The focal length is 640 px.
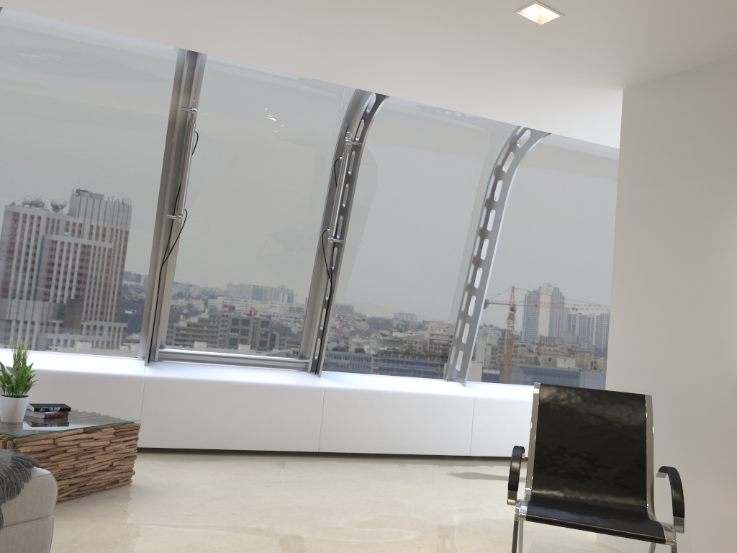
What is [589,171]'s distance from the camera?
21.5 ft

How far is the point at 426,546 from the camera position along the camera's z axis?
11.7 ft

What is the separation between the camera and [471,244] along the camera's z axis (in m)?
6.48

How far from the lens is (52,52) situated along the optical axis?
4.85 metres

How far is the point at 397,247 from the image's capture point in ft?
20.5

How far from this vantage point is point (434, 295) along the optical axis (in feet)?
21.3

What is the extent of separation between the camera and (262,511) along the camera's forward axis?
154 inches

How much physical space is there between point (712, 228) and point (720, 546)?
171cm

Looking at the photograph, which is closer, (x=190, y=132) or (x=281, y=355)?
(x=190, y=132)

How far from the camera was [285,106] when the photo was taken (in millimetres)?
5492

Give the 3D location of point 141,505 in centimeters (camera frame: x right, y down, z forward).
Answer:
(-136, 137, 383)

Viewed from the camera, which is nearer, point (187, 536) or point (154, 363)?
point (187, 536)

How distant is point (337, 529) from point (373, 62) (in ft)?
9.54

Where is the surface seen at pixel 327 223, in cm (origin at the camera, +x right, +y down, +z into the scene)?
(-38, -49, 593)

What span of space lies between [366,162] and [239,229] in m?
1.33

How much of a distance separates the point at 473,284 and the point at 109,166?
3594mm

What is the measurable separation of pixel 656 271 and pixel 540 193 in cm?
285

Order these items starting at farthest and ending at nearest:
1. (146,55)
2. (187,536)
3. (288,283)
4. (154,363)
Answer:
(288,283) > (154,363) > (146,55) > (187,536)

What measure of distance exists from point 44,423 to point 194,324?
2.01 metres

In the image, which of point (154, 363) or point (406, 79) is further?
point (154, 363)

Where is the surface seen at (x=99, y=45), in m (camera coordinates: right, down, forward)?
(-2.05, -1.76, 4.86)

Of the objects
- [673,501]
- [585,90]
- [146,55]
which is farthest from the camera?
[146,55]

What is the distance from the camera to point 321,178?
5.85 meters
